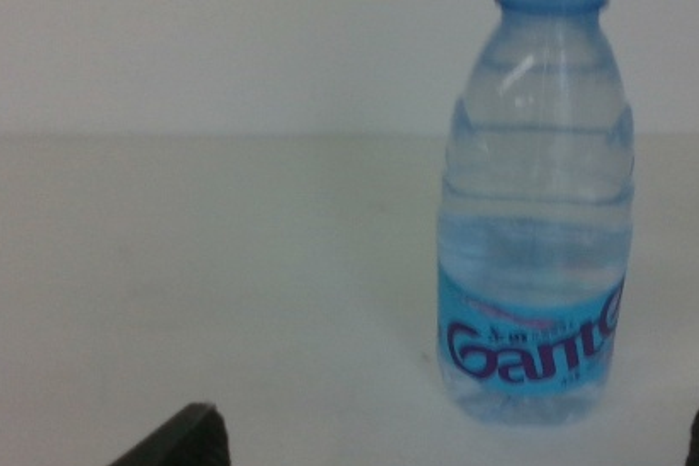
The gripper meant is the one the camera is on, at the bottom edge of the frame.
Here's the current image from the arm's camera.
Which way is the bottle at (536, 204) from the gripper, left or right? right
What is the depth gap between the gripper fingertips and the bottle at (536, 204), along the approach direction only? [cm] 11.7
